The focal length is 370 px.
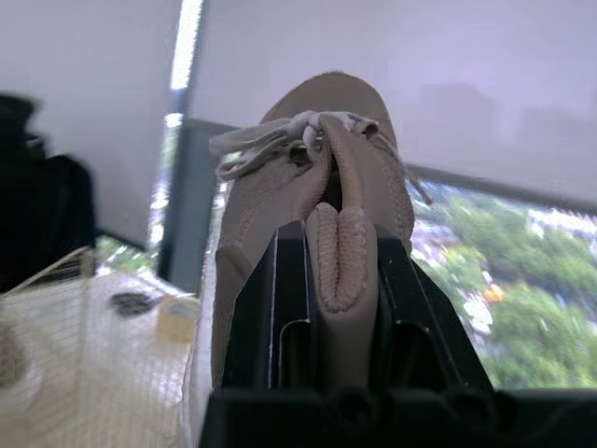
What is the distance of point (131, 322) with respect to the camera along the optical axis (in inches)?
24.95

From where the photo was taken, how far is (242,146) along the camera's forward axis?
5.96 inches

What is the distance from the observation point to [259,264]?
0.071 metres

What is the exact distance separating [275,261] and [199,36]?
1.101 meters

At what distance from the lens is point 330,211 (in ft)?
0.279

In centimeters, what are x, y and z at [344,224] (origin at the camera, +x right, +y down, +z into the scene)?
(1.0, -0.1, 7.8)

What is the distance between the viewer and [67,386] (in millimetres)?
447

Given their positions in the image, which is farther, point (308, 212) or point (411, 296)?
point (308, 212)

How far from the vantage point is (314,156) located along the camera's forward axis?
0.124 meters

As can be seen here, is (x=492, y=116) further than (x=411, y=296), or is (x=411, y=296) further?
(x=492, y=116)

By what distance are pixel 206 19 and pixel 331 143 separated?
1053 millimetres

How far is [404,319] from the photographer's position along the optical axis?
60 millimetres

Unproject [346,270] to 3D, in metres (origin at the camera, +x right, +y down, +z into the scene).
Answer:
(0.009, 0.008, 0.070)

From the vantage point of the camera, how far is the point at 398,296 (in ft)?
0.210

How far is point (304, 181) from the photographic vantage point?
113 mm

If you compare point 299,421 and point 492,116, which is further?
point 492,116

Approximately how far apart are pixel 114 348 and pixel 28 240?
1.431ft

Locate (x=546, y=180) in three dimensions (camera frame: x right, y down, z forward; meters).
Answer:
(0.437, -0.083, 0.636)

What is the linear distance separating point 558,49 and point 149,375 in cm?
84.7

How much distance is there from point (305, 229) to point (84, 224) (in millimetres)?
961

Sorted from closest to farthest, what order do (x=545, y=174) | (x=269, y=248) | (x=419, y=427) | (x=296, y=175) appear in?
(x=419, y=427), (x=269, y=248), (x=296, y=175), (x=545, y=174)

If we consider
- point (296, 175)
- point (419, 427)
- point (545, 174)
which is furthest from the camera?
point (545, 174)

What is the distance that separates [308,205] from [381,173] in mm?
26
